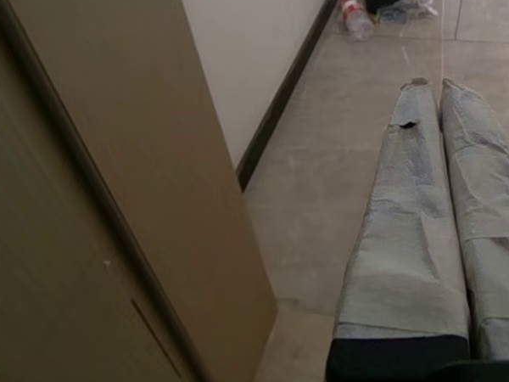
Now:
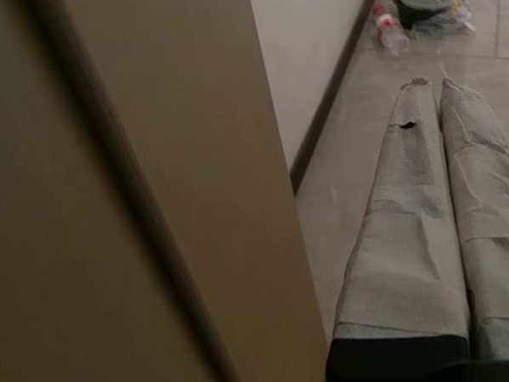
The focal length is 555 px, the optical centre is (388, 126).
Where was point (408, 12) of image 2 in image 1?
out of view
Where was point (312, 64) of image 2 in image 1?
[274, 44]
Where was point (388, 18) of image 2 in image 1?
[352, 3]
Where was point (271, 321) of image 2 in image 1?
[203, 253]
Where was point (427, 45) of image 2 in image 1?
[391, 29]
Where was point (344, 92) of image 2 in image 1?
[309, 73]
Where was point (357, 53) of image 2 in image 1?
[323, 37]
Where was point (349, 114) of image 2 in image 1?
[312, 93]
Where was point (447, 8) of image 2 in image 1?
out of view
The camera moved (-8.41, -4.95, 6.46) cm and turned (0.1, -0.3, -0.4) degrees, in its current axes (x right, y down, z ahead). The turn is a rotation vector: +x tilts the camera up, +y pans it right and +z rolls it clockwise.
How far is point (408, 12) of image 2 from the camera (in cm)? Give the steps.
Same point in image 1: out of view, so can't triangulate
Depth by eye ~ 143.9 cm
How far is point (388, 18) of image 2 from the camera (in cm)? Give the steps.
Same point in image 1: (352, 3)
Lens distortion: small
Without the rotation = (352, 3) rotated by (-0.1, 0.3, 0.4) degrees = (356, 4)
Parallax in x = 356 - 388 = -32 px
Pixels from centre = 356 - 388 = -32 px
Depth = (focal length * move right - pixels from centre * move ahead) / parallax = (555 * (-8.41) - (-32) * 6.46) / (-32) = (-4667.55 - (-206.72)) / (-32) = -4460.83 / (-32) = 139.4 cm
